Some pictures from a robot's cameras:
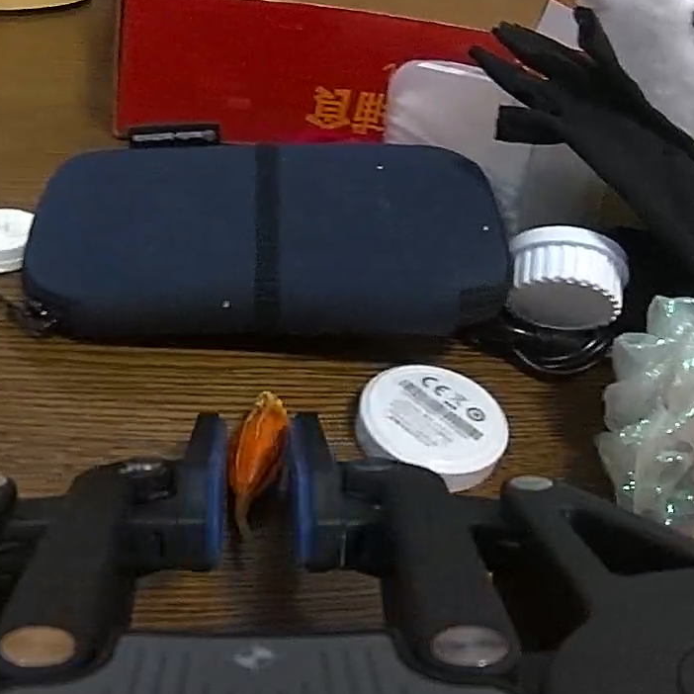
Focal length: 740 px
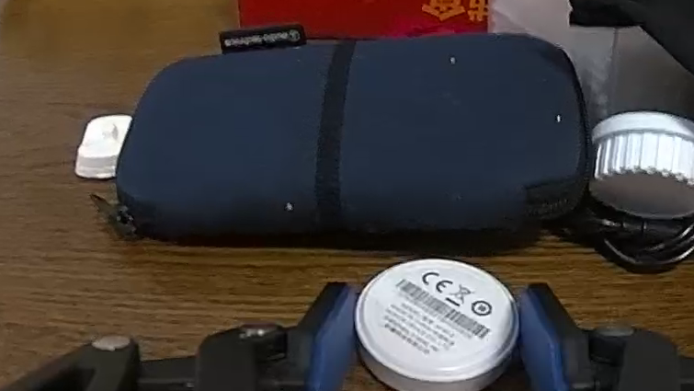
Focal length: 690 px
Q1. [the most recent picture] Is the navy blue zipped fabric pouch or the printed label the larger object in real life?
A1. the navy blue zipped fabric pouch

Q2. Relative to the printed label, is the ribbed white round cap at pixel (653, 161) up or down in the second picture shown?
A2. up

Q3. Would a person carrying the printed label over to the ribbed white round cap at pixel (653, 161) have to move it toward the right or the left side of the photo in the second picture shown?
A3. right

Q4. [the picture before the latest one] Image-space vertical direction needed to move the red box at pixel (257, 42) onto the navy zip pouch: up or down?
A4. down

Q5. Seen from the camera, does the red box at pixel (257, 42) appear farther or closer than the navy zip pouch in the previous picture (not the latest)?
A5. farther

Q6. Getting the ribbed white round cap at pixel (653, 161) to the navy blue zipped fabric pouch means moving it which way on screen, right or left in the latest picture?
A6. left

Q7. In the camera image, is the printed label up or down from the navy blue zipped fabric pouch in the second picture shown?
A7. down

